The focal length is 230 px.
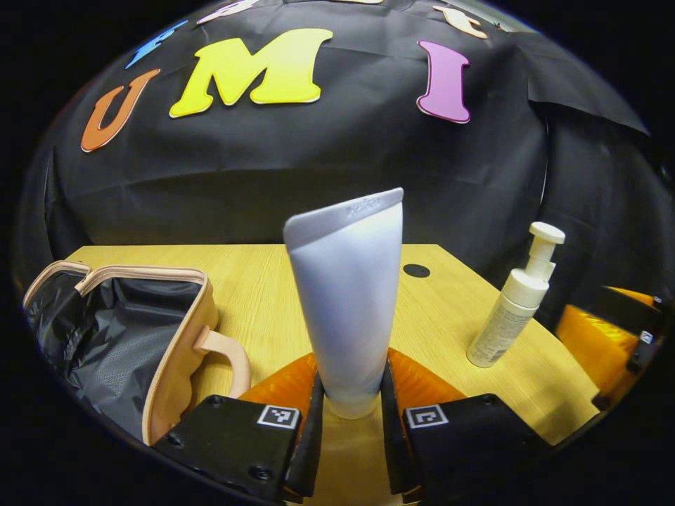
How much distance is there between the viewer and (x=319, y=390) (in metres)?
0.092

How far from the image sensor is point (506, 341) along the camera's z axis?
0.488 ft

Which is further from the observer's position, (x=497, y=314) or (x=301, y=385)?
(x=497, y=314)

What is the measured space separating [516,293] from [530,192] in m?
0.583

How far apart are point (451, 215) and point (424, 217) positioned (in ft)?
0.250

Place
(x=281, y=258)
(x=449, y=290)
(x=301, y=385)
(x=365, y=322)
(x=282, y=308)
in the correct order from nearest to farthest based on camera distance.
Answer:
(x=365, y=322) < (x=301, y=385) < (x=282, y=308) < (x=449, y=290) < (x=281, y=258)

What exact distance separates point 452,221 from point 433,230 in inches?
2.31

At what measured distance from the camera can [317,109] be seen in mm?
350

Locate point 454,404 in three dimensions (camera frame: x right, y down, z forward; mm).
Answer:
(44, 67, 58)

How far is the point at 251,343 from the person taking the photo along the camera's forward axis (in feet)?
0.710

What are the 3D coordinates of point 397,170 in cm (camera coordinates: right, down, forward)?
(12.4, -19.9, 42.9)

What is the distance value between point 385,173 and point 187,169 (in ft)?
1.393

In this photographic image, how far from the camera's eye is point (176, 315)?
21.4 centimetres

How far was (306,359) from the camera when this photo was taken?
0.127 m

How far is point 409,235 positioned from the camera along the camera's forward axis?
1.668 ft

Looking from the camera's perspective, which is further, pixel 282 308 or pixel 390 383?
pixel 282 308

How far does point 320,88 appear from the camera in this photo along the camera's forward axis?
327 mm

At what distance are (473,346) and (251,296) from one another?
0.296m

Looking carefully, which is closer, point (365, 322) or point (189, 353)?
point (365, 322)

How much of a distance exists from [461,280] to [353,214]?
38.6cm

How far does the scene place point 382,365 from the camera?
0.313 feet

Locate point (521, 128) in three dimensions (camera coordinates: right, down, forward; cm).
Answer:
(50.0, -40.7, 36.1)

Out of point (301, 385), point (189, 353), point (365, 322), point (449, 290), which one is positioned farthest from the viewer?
point (449, 290)
